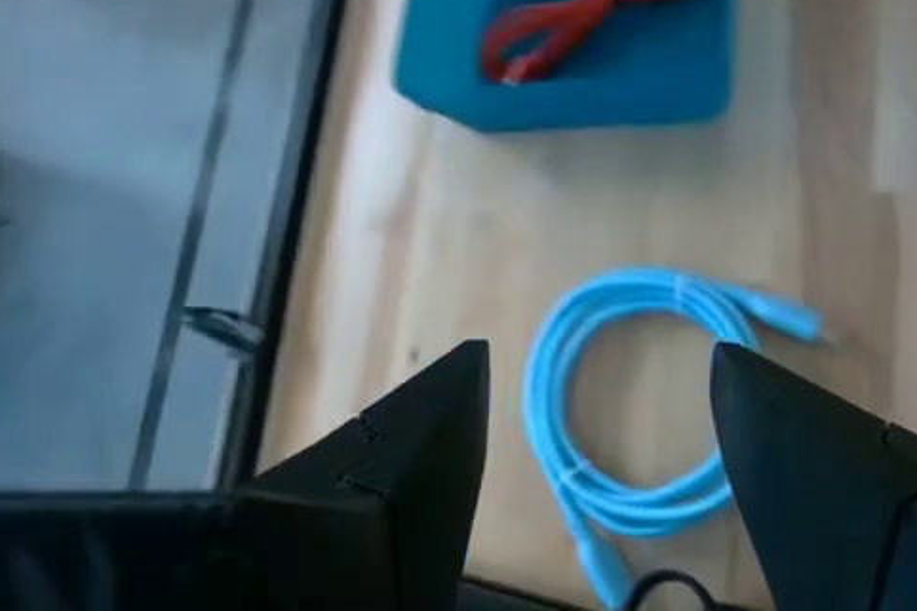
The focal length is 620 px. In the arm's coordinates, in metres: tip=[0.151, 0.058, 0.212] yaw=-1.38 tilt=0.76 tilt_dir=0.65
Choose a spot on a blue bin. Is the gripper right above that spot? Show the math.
Blue bin: at (666, 52)
Where the gripper would land: (746, 443)
Offset right in the image ≈ -0.021 m
Offset up in the image ≈ 0.224 m
Image right, in the arm's axes = (cos(yaw), sin(yaw)) = (cos(-1.38), sin(-1.38)) = (0.190, -0.982)
Image up, in the arm's axes = (-sin(yaw), cos(yaw)) = (0.982, 0.190)
Move = offset right × image right + offset up × image up = -0.021 × (0.190, -0.982) + 0.224 × (0.982, 0.190) = (0.216, 0.063) m
Goal = tip + move = (0.151, 0.058) + (0.216, 0.063) = (0.367, 0.121) m
Distance to move = √(0.216² + 0.063²) = 0.225 m
Lined up (within 0.02 m)? 0.225 ≥ 0.02, so no
